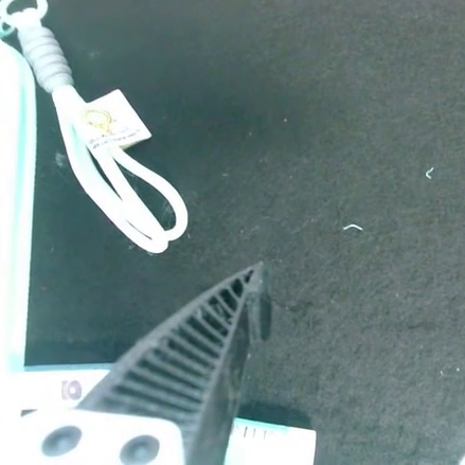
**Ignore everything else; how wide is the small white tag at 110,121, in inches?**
1.1 inches.

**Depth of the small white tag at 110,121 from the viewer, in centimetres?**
24.6 centimetres.

